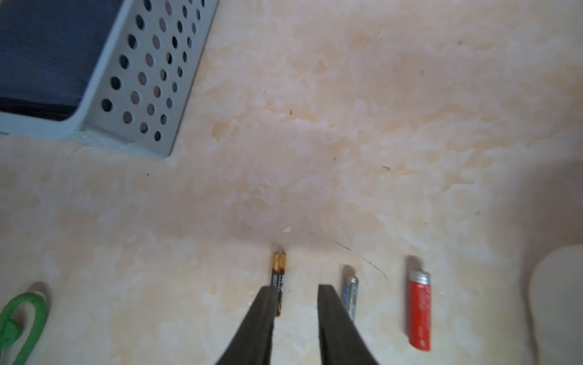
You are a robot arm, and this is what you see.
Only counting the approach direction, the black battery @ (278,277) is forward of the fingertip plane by 0.05 m.
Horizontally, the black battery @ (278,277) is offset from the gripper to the left.
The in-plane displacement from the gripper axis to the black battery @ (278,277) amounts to 0.01 m left and 0.05 m down.
